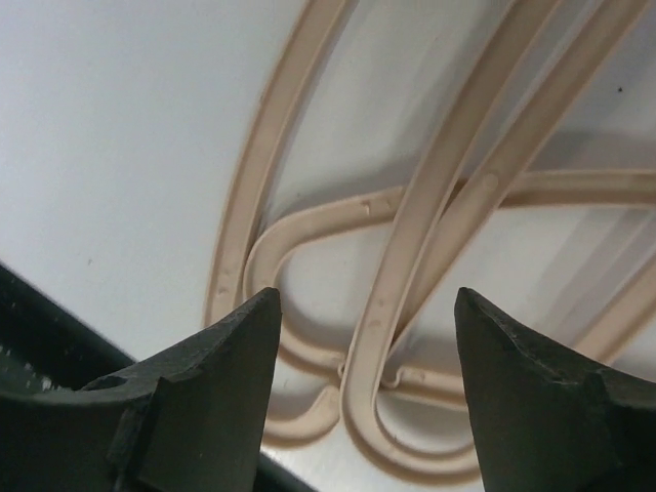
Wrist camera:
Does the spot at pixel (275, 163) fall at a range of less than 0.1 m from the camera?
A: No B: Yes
A
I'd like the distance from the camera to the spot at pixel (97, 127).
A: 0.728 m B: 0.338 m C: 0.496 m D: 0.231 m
D
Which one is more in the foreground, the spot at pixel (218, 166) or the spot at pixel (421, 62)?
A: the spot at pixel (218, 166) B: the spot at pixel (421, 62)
B
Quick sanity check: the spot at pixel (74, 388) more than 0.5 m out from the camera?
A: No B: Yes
A
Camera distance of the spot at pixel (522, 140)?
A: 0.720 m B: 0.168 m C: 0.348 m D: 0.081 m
B
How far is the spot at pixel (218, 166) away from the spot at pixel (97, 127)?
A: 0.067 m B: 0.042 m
A
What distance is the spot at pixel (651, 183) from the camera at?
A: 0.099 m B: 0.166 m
B
